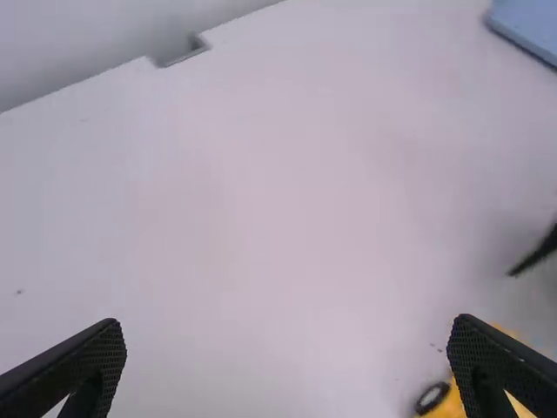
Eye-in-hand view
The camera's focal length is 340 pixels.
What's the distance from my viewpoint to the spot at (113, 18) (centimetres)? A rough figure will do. 35 centimetres
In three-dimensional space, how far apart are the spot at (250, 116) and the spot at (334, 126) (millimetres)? 86 millimetres
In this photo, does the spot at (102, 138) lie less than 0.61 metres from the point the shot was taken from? yes
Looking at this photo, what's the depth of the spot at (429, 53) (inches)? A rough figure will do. 16 inches
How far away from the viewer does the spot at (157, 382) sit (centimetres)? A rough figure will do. 22 centimetres
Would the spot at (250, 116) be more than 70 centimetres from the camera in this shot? no
